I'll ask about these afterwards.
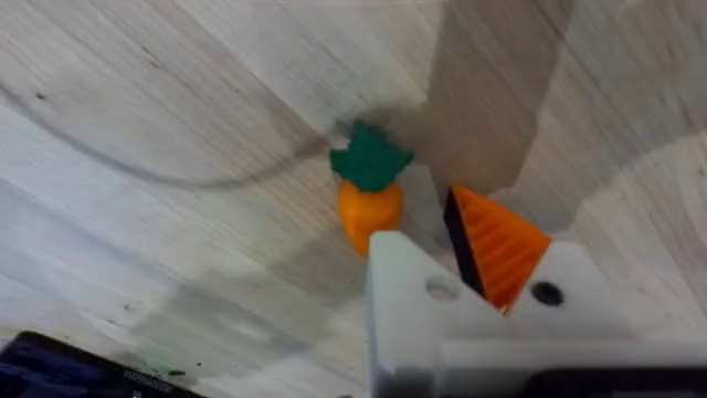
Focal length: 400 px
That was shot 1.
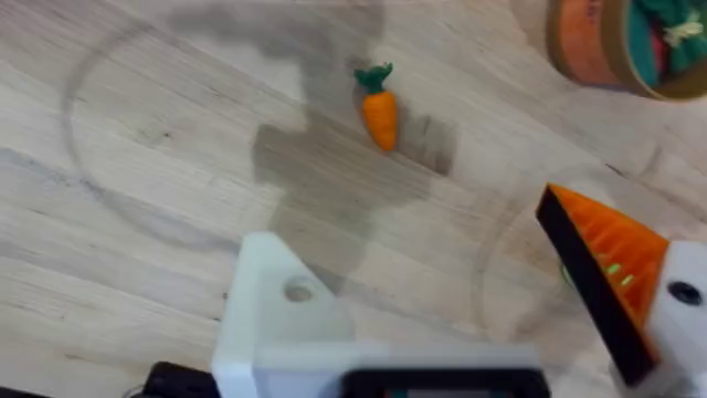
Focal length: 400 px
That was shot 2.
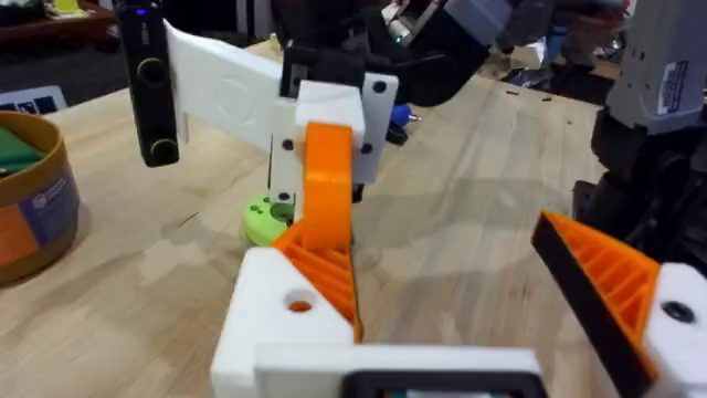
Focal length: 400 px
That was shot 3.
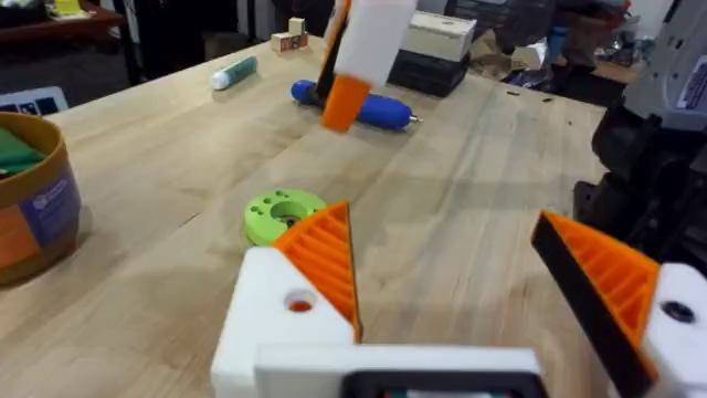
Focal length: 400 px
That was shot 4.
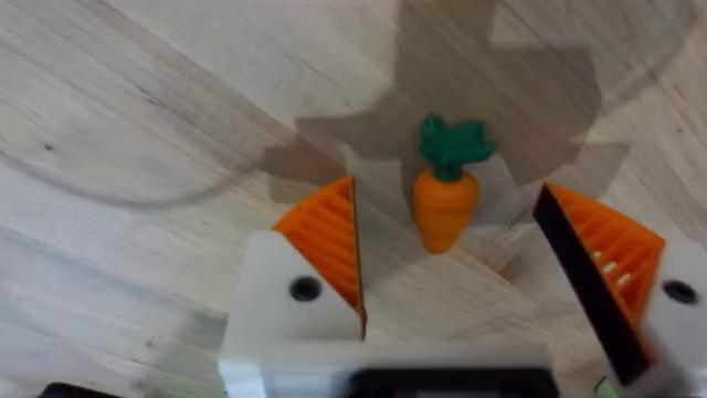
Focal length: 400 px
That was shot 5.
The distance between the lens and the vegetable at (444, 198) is 0.176 metres.
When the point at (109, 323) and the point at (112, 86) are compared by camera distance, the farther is the point at (109, 323).
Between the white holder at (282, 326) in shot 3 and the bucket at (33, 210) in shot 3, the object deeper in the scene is the bucket.
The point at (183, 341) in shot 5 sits 0.251 metres from the camera.
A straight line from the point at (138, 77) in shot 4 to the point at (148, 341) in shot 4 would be 2.693 metres long.
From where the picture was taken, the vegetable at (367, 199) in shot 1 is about 0.187 metres away.
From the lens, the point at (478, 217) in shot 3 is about 0.483 metres away.
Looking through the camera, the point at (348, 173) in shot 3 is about 0.163 metres away.
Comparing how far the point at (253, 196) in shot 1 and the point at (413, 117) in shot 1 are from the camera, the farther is the point at (253, 196) in shot 1.
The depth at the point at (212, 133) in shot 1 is 0.175 metres.
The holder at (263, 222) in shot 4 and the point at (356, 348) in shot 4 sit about 0.308 metres from each other.
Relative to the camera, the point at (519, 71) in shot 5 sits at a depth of 0.169 metres.
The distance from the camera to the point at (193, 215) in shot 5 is 0.201 metres.
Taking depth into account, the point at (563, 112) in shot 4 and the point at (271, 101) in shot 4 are 0.576 metres apart.
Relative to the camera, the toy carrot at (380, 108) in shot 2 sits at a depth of 0.347 metres.
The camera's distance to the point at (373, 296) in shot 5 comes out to 0.238 metres.
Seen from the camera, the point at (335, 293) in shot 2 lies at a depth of 0.403 metres.
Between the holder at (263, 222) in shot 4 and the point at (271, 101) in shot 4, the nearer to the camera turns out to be the holder at (263, 222) in shot 4.
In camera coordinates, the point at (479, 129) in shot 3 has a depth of 0.687 metres.
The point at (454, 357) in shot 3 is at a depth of 0.102 metres.
